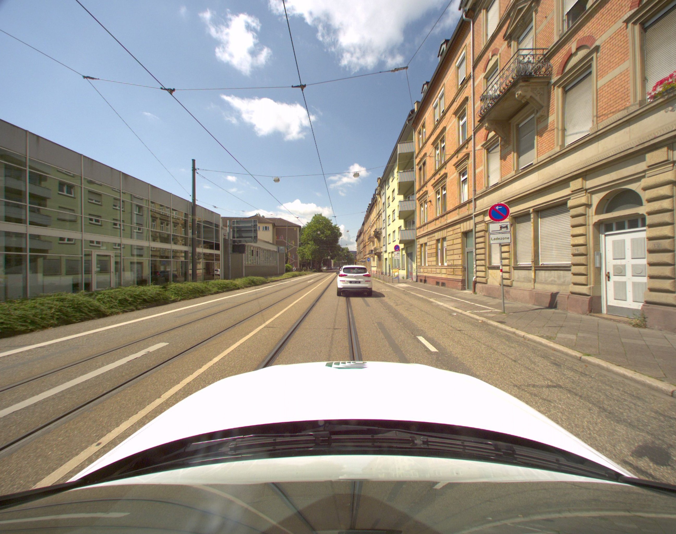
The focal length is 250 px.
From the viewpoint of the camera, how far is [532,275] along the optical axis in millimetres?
9317

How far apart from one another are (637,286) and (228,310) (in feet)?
38.0

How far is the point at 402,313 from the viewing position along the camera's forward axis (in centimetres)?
825

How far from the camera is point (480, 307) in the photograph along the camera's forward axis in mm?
8997

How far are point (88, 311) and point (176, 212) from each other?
15860 mm

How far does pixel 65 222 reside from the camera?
853 inches

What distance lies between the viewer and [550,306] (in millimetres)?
8279

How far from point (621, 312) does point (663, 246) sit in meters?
2.06

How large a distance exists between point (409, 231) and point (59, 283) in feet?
77.3

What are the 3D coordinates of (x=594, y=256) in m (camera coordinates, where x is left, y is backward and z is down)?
(-7.04, -7.08, -0.24)

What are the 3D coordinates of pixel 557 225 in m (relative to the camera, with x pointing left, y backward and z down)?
(-7.16, -8.41, -1.31)

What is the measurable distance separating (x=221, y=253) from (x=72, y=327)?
2152 centimetres

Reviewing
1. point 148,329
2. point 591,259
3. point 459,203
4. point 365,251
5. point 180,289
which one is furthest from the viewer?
point 365,251

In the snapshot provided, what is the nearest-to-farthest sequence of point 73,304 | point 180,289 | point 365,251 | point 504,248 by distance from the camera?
point 73,304 → point 504,248 → point 180,289 → point 365,251

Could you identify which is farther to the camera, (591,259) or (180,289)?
(180,289)

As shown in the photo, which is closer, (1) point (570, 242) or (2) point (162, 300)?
(1) point (570, 242)

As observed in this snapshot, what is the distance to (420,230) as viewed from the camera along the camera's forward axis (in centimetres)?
2265

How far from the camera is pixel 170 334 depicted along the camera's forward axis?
5779mm

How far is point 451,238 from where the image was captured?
1603cm

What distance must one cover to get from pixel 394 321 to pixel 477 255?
27.2 ft

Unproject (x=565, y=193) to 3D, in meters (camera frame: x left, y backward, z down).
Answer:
(-6.89, -7.82, -2.20)

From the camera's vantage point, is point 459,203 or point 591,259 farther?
point 459,203

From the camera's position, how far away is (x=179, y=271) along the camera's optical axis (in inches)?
1034
